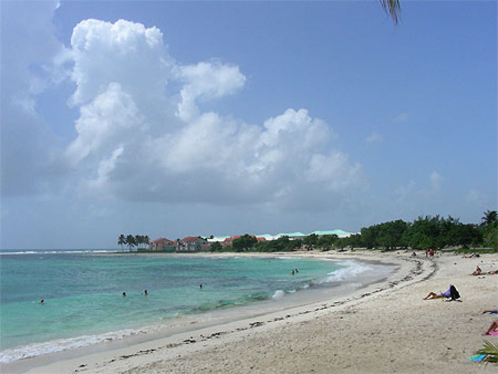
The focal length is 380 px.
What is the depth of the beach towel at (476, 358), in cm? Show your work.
Opposite edges: (469, 358), (485, 358)
Physical span ≈ 27.8 cm
Span in pixels = 485 - 469 = 16 px
Distance = focal length × physical span / span in pixels = 380 × 27.8 / 16 = 660.2 cm
